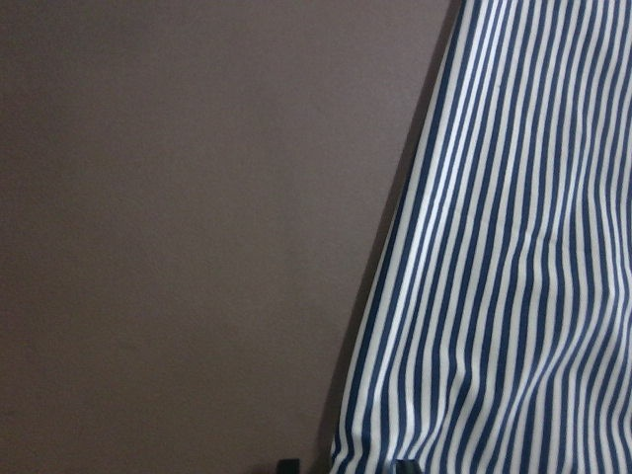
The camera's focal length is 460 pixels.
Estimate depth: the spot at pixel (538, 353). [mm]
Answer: 183
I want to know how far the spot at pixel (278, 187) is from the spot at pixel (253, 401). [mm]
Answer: 76
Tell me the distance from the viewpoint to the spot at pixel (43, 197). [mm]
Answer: 146
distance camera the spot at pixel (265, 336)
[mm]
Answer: 161
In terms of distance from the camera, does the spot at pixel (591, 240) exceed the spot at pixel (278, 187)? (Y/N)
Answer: Y.
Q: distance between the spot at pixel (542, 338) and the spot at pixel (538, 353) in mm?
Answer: 6
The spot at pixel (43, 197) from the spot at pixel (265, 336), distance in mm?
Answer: 85
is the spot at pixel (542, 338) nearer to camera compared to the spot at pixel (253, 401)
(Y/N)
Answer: N.
